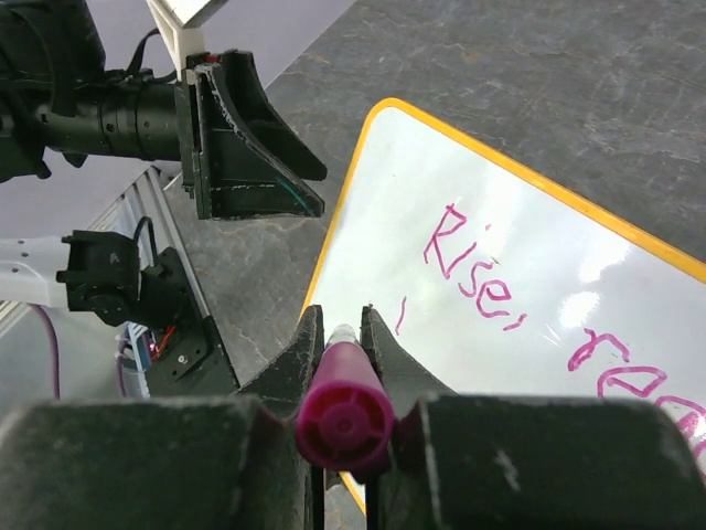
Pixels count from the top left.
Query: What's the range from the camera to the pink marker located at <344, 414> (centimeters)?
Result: 6.1
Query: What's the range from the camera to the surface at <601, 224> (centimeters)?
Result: 18.5
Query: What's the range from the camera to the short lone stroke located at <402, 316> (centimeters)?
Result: 28.0
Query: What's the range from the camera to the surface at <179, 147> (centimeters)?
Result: 30.0
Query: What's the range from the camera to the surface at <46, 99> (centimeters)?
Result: 28.1
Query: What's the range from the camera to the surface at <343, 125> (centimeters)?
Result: 55.6
